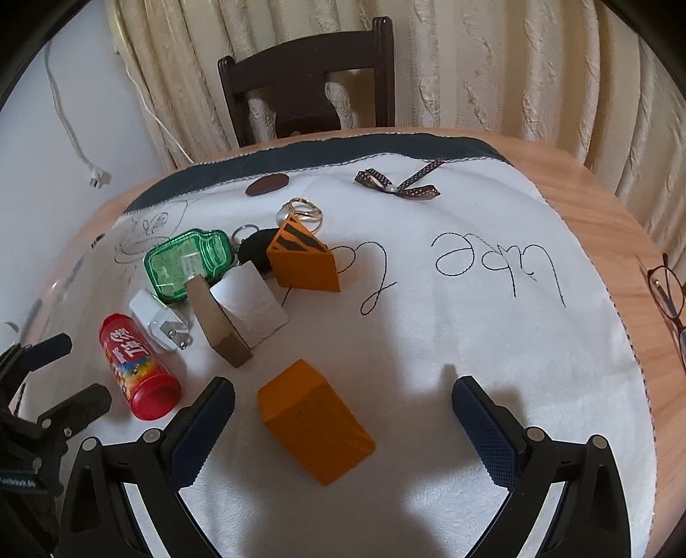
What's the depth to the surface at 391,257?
6.5 in
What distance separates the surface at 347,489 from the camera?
3.5 in
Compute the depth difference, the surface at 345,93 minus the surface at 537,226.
10.5 in
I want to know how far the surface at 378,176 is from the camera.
9.2 in
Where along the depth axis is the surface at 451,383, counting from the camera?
4.4 in
